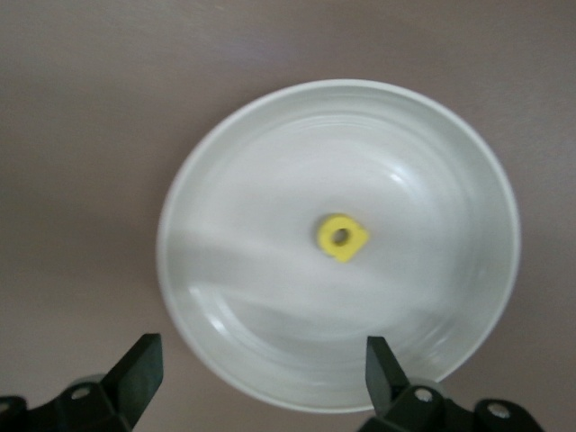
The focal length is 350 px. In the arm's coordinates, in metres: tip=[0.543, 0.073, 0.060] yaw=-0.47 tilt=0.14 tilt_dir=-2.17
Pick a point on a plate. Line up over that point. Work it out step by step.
Plate: pixel (279, 314)
Spot straight below the gripper: (273, 289)
Gap right in the picture ≈ 0.003 m
Gap up in the picture ≈ -0.017 m
Picture right, in the arm's axes = (cos(yaw), sin(yaw)) = (cos(-0.47), sin(-0.47)) = (0.892, -0.453)
Picture up, in the arm's axes = (-sin(yaw), cos(yaw)) = (0.453, 0.892)
Move = gap right * picture right + gap up * picture up = 0.003 * (0.892, -0.453) + (-0.017) * (0.453, 0.892) = (-0.005, -0.017) m
Goal = tip + move = (0.543, 0.073) + (-0.005, -0.017) = (0.538, 0.056) m
Distance to move = sqrt((-0.005)^2 + (-0.017)^2) = 0.018 m
Lined up before the move (within 0.02 m)? 0.018 < 0.02, so yes
